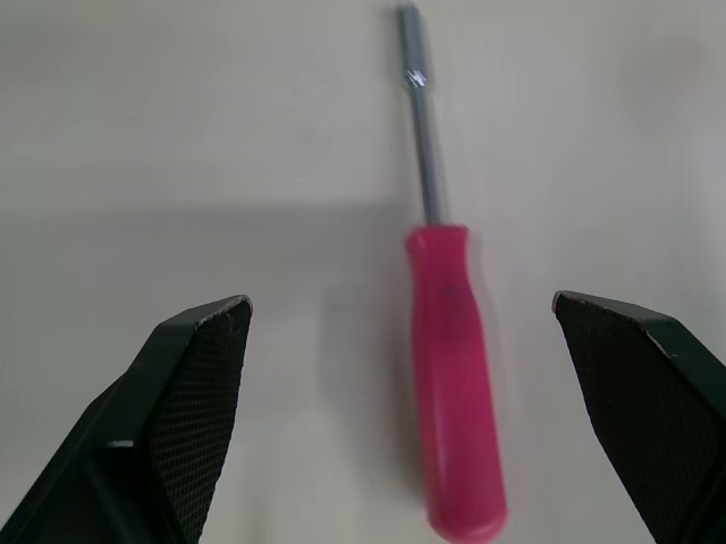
From this vantage point, how far off is the pink-handled screwdriver seen at column 455, row 374 in m? Roughly is fine. Leave out the unit.
0.12
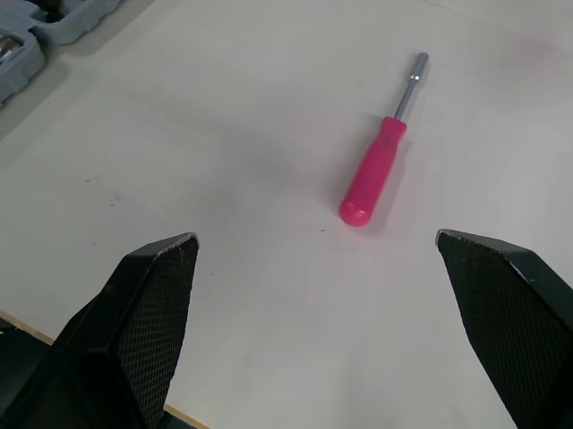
From this vantage point, how far off is the screwdriver seen at column 377, row 165 in m? Roughly is fine. Leave out the unit.
0.22
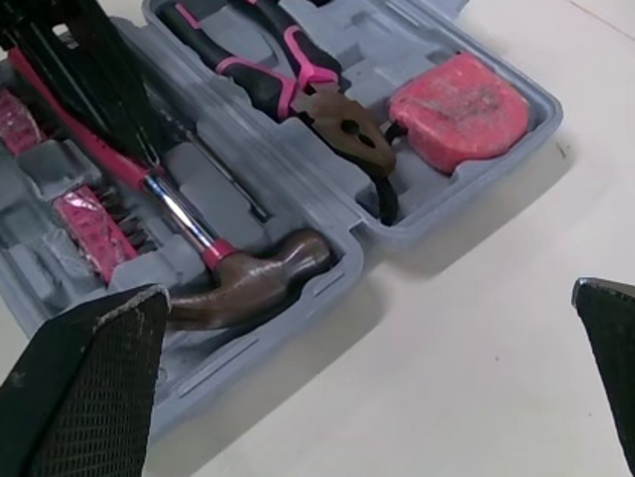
From this vantage point, how far off is pixel column 12, row 32 in m? Roughly is fine. Leave out the unit.
0.23
